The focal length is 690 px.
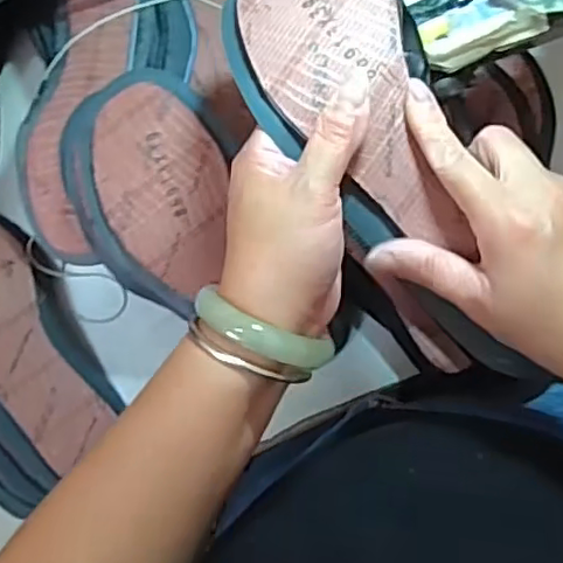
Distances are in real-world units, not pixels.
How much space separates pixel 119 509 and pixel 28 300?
0.277m

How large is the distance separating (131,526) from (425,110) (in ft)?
0.741

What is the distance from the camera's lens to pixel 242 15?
13.40 inches

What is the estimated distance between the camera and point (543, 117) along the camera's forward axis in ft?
1.598

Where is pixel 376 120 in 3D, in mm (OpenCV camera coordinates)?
(46, -79, 326)

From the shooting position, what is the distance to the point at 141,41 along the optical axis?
1.580ft

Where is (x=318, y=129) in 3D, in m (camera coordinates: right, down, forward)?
(0.017, -0.072, 0.312)

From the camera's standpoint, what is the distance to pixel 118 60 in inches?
18.86

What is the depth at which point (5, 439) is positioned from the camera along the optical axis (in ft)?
1.776

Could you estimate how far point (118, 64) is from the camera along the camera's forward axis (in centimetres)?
47.8

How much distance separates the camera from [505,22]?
34.4 centimetres

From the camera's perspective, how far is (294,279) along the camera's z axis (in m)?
0.309

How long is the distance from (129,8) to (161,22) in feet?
0.090

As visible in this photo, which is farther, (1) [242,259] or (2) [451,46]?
(2) [451,46]

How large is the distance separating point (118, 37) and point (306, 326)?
0.284m

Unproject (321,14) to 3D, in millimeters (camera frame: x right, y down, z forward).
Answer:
(20, -135, 330)

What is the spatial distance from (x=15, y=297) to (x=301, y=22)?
1.086 ft

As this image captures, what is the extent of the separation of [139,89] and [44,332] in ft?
0.717

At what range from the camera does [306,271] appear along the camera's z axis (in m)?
0.310
